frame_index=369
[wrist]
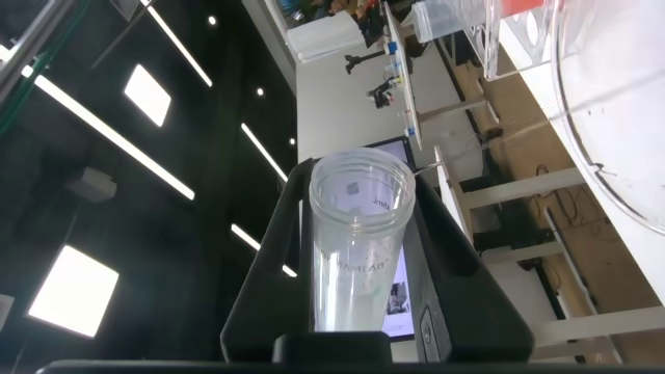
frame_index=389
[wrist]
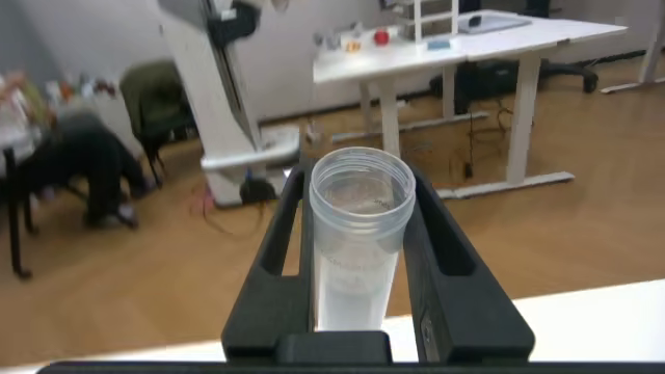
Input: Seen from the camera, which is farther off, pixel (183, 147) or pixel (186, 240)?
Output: pixel (183, 147)
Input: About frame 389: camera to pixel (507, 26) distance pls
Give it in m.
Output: 1.61
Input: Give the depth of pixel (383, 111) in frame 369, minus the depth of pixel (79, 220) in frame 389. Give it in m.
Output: 1.92
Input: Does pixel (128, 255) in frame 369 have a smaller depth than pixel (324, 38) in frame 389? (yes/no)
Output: No
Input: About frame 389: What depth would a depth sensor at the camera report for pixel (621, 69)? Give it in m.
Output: 2.86
